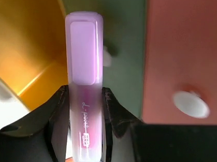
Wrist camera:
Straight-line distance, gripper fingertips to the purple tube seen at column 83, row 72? I'd put it at 0.8 inches.
